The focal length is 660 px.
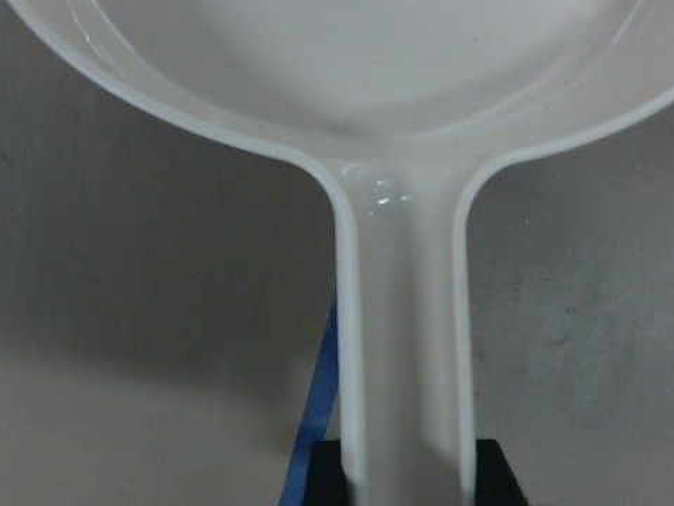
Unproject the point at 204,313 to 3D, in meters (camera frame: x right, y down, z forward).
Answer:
(-0.046, 0.021, 0.229)

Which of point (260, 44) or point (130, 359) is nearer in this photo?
point (260, 44)

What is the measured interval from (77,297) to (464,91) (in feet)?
0.480

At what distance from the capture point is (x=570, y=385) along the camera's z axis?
24.2 cm

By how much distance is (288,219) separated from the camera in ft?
0.745

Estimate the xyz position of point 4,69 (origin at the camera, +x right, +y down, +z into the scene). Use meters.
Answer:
(-0.107, -0.059, 0.214)

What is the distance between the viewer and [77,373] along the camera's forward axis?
0.748ft

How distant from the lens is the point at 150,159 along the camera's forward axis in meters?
0.221

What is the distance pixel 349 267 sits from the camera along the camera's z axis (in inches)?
5.97

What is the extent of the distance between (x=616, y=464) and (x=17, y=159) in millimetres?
241

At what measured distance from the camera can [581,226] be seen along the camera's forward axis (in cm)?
23.5

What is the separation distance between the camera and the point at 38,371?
22.7 centimetres

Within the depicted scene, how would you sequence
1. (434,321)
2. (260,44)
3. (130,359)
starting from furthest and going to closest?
(130,359) → (260,44) → (434,321)

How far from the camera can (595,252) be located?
0.237 meters

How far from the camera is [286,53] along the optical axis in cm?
21.0

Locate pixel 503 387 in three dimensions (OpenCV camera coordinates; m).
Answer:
(0.061, 0.050, 0.240)

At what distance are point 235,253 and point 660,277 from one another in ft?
0.511

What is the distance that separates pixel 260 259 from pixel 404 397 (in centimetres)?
9.7

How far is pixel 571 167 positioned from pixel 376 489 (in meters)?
0.145

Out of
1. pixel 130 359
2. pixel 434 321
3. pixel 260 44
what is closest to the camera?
pixel 434 321

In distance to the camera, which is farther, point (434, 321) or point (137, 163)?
point (137, 163)

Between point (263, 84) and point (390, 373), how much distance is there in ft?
0.353
